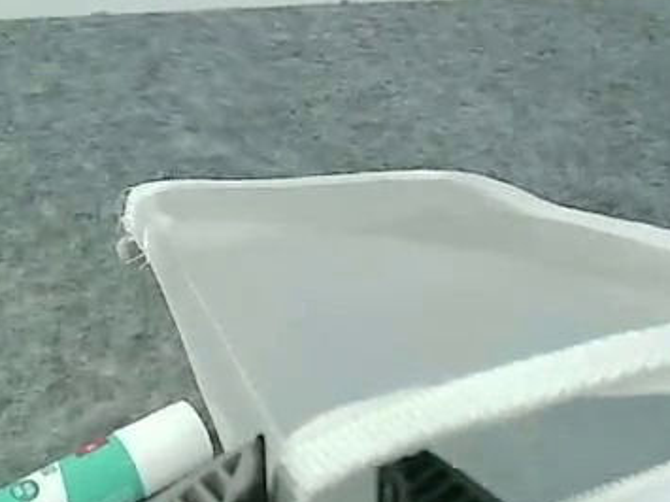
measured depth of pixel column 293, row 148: 368 millimetres.
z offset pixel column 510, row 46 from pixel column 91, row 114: 75 millimetres.
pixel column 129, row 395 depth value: 268 millimetres.
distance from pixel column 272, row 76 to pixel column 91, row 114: 86 millimetres.
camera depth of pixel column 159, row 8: 444 millimetres.
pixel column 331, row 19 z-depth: 447 millimetres.
